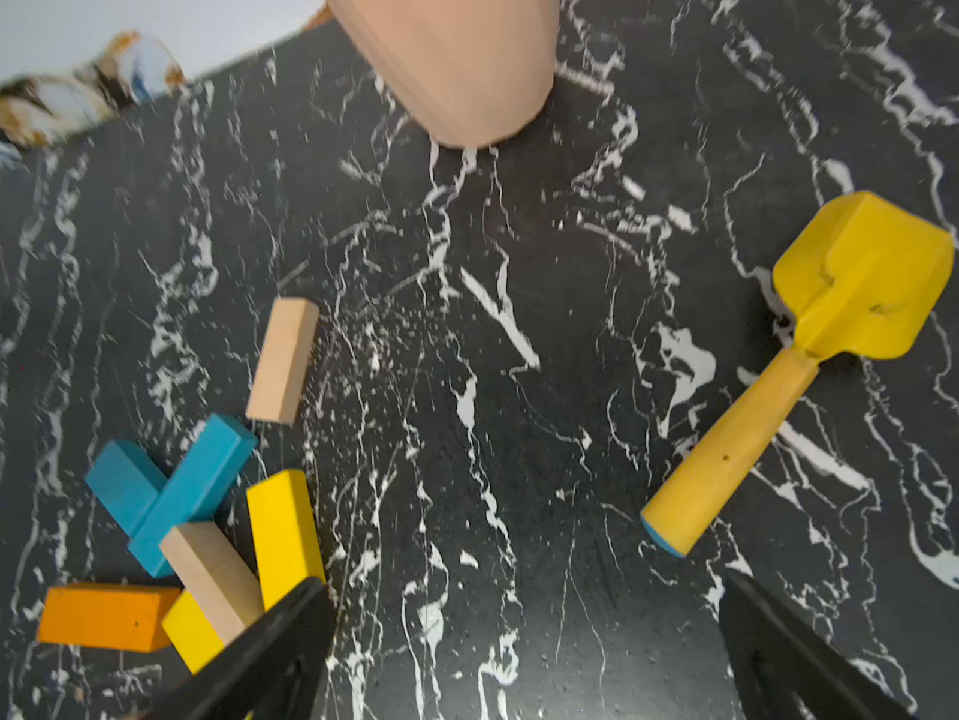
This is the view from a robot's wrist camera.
How far ahead, along the approach direction, is the teal head plank at (199, 483) from the gripper fingers? Answer in meters. About 0.128 m.
How far ahead, along the approach direction, is the yellow toy shovel from the gripper fingers? Answer in meters. About 0.123 m.
Lateral offset, tool tip to the teal head plank at (199, 483)? Answer in meters. 0.205 m to the left or so.
wrist view, how much up or down to line the jaws with the yellow toy shovel? Answer in meters. 0.041 m up in the wrist view.
For alignment with the yellow toy shovel, is a rightward move of the end effector required? Write 1 for yes and 0 for no. 1
